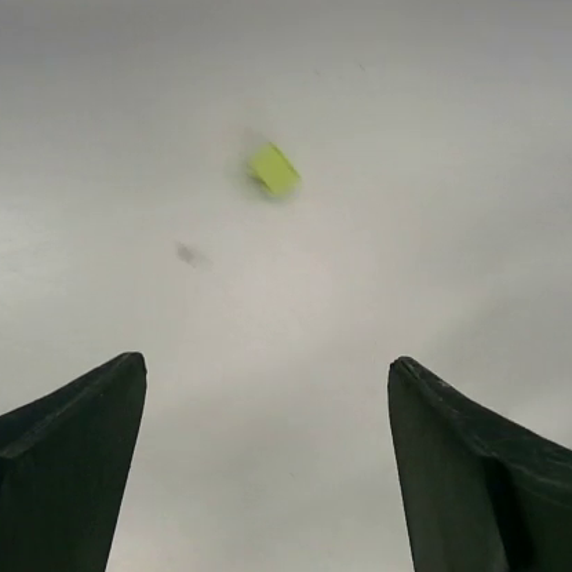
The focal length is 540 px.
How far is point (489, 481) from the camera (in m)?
0.07
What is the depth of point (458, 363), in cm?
46.0
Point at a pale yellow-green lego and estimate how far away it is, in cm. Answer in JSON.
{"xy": [270, 168], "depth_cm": 37.0}
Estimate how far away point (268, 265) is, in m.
0.40
